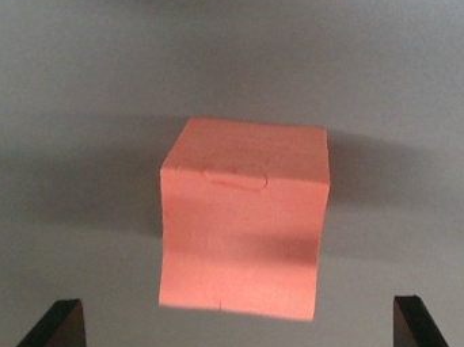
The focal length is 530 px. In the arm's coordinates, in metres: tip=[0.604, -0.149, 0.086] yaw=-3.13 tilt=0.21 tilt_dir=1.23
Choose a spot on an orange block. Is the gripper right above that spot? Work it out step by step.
Orange block: at (242, 185)
Where the gripper would land: (251, 248)
Error right in the picture ≈ -0.003 m
Error up in the picture ≈ 0.026 m
Picture right, in the arm's axes = (cos(yaw), sin(yaw)) = (cos(-3.13), sin(-3.13)) = (-1.000, -0.012)
Picture up, in the arm's axes = (-sin(yaw), cos(yaw)) = (0.012, -1.000)
Move = error right × picture right + error up × picture up = -0.003 × (-1.000, -0.012) + 0.026 × (0.012, -1.000) = (0.003, -0.026) m
Goal = tip + move = (0.604, -0.149) + (0.003, -0.026) = (0.607, -0.175) m
Length of the move = √(0.003² + (-0.026)²) = 0.026 m
Lined up (within 0.02 m)? 0.026 ≥ 0.02, so no
